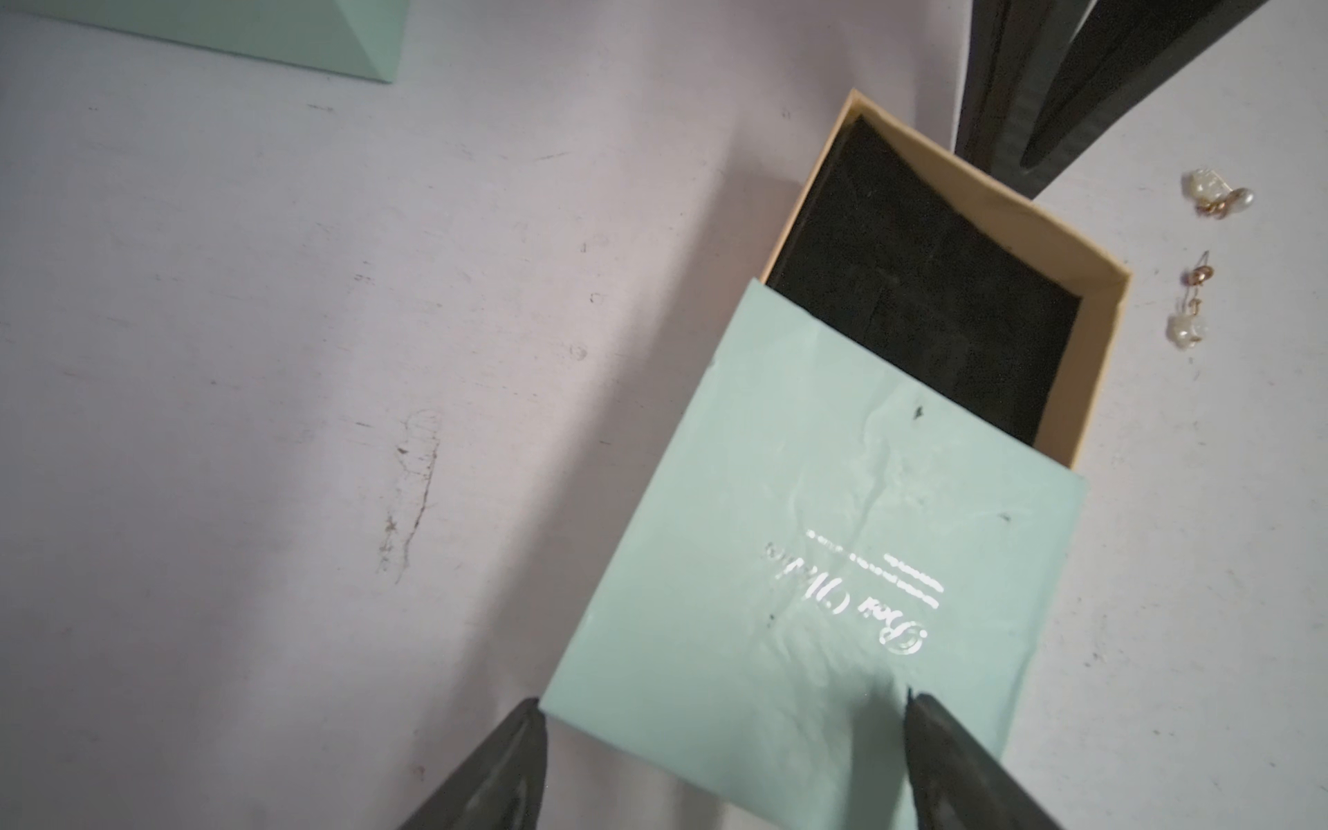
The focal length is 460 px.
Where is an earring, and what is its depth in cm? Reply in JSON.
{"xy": [1187, 330], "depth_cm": 16.1}
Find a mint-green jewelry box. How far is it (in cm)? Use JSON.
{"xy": [841, 555], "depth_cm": 9.6}
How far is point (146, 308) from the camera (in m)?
0.11
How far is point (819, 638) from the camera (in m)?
0.09
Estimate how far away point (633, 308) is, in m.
0.13
